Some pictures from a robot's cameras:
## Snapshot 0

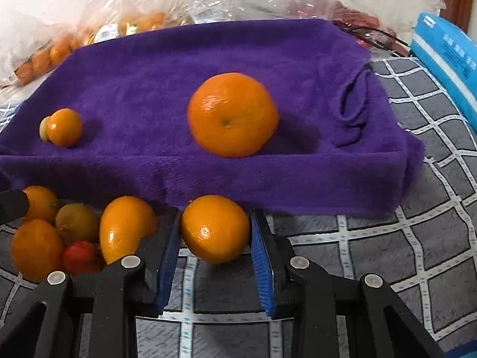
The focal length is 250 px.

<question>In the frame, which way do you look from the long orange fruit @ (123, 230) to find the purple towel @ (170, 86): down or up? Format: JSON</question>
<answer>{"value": "up"}</answer>
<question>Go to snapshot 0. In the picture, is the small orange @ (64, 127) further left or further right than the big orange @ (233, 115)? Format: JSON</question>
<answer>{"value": "left"}</answer>
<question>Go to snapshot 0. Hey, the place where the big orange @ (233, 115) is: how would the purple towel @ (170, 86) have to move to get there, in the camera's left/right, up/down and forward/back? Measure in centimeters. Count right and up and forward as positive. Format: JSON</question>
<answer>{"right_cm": 5.1, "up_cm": -4.7, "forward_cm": -12.7}</answer>
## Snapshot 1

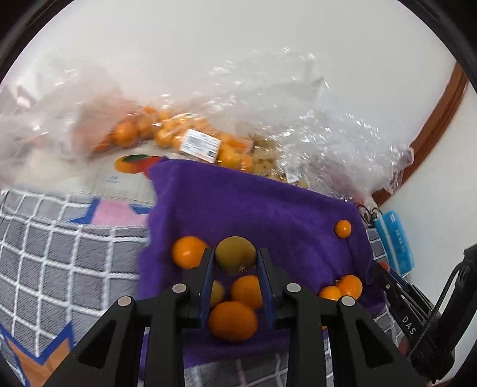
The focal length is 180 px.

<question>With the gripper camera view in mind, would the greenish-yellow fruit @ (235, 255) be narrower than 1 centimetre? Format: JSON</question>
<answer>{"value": false}</answer>
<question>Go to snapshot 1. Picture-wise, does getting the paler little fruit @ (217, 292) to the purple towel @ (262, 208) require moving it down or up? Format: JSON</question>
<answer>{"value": "up"}</answer>
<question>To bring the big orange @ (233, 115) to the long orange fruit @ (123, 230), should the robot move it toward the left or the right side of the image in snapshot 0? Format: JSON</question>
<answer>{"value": "left"}</answer>
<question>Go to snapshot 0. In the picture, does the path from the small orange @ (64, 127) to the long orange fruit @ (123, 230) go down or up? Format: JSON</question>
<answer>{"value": "down"}</answer>
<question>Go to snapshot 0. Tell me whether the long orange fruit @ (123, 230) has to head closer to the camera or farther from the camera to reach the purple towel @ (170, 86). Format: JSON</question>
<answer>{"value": "farther"}</answer>
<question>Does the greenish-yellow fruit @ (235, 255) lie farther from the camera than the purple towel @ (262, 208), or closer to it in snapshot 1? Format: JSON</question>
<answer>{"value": "closer"}</answer>
